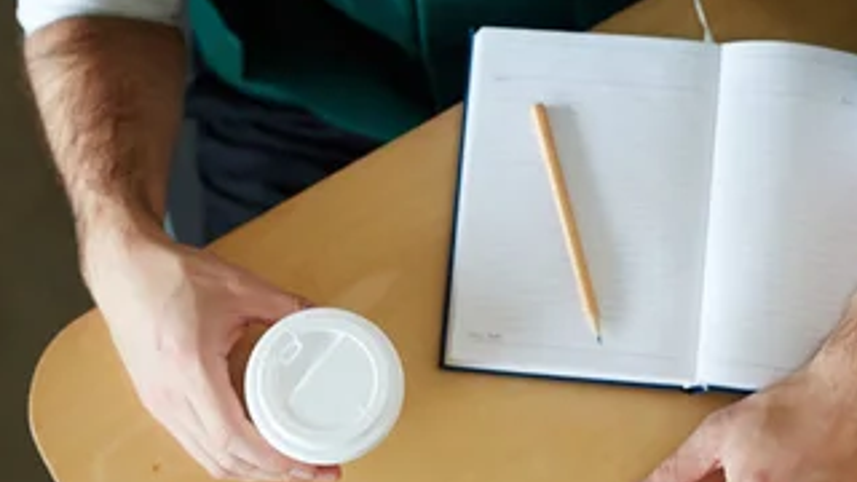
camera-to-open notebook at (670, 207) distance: 4 ft.
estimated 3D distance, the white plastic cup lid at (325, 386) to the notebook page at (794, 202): 1 ft.
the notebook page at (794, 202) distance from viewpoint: 4 ft.
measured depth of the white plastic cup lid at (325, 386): 4 ft.
